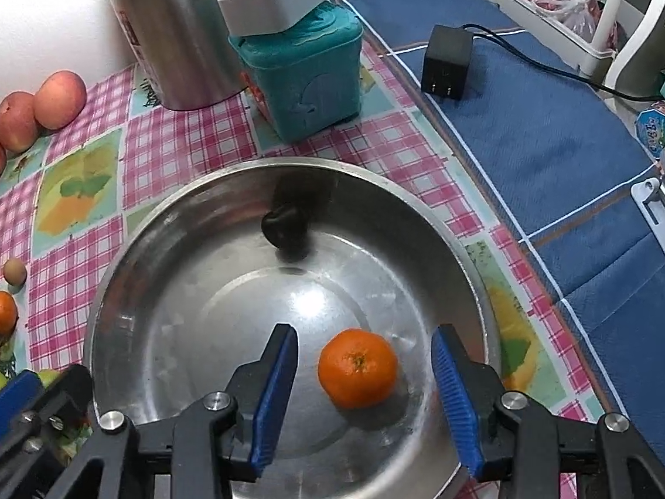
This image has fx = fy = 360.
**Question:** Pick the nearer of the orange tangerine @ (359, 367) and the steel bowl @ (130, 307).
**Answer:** The orange tangerine.

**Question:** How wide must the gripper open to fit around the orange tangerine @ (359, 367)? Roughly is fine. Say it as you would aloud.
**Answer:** Four centimetres.

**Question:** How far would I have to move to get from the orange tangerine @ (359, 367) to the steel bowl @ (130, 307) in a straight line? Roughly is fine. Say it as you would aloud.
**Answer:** Fifteen centimetres.

